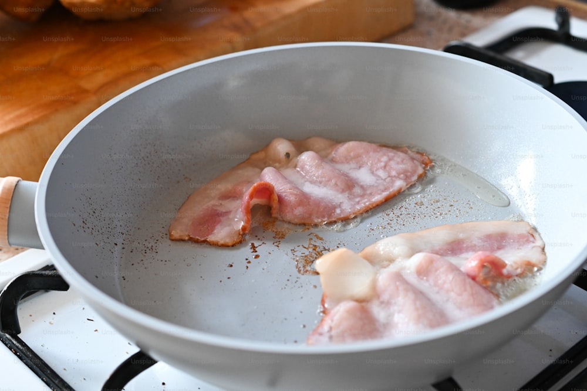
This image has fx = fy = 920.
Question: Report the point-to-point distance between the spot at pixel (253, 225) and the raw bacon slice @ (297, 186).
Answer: About 3.2 centimeters.

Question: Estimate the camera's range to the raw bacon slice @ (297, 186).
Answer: About 47.2 centimeters.

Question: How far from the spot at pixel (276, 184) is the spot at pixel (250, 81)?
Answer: About 6.8 centimeters.

